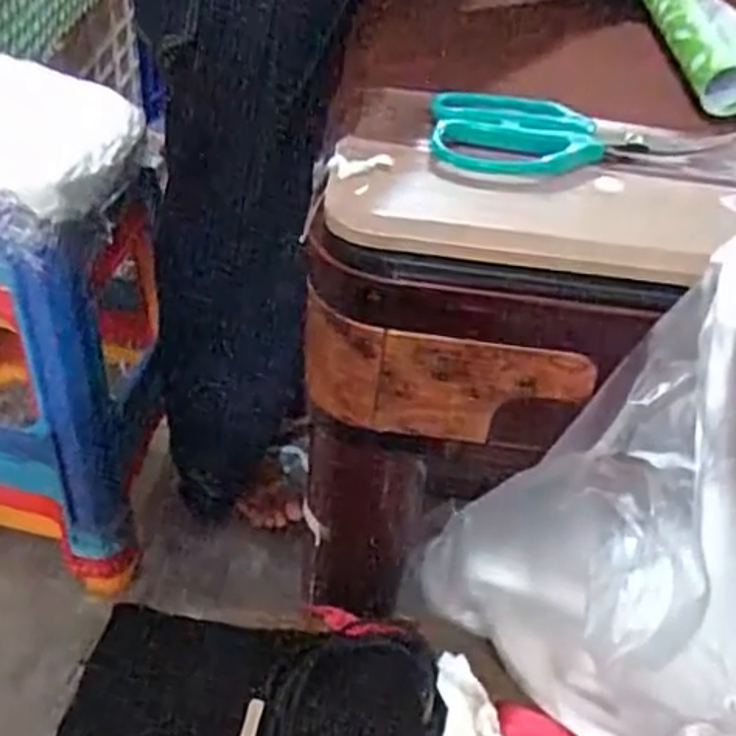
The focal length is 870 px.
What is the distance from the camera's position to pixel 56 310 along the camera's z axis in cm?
86.8

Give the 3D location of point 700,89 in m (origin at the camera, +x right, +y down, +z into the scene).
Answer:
(0.186, -0.156, 0.492)

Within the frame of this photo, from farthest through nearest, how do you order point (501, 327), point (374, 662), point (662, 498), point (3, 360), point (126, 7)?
1. point (126, 7)
2. point (3, 360)
3. point (374, 662)
4. point (501, 327)
5. point (662, 498)

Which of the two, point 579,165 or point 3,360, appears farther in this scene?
point 3,360

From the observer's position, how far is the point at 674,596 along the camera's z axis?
12.52 inches

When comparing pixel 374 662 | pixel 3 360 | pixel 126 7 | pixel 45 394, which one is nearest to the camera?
pixel 374 662

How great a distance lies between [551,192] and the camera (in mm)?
418

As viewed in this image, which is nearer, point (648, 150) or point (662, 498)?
point (662, 498)

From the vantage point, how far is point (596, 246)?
0.383 metres

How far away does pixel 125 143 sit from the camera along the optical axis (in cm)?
91.2

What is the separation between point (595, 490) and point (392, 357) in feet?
0.372

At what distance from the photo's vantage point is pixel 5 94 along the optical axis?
891mm

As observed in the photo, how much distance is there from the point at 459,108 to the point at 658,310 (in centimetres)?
14.5

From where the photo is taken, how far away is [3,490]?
1.001 metres

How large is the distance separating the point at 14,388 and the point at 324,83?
64.5cm

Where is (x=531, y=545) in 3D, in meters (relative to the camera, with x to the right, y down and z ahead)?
(0.084, 0.091, 0.450)

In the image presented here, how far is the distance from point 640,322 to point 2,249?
655mm

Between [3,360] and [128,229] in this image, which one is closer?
[128,229]

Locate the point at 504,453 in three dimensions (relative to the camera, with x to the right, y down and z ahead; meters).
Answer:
(0.071, 0.045, 0.456)

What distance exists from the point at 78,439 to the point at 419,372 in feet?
2.165

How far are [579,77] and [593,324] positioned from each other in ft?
0.797

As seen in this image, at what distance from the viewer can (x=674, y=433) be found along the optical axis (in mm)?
355

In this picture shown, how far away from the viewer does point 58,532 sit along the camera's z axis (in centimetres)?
102.3
